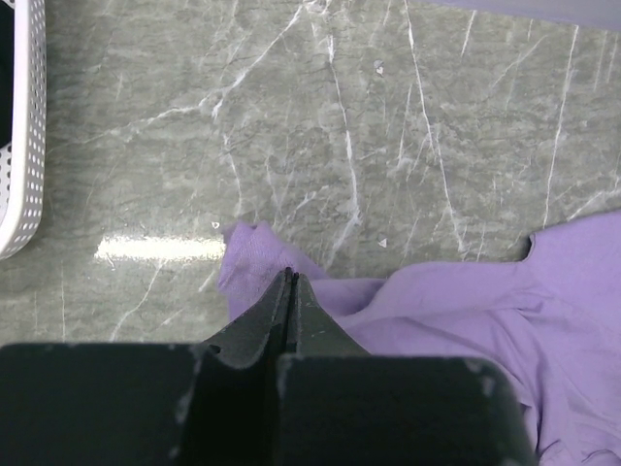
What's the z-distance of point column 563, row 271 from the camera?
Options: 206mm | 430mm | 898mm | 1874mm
430mm
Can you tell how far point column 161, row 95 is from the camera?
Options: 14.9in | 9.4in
14.9in
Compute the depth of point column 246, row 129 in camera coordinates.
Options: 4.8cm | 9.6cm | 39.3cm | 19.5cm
39.3cm
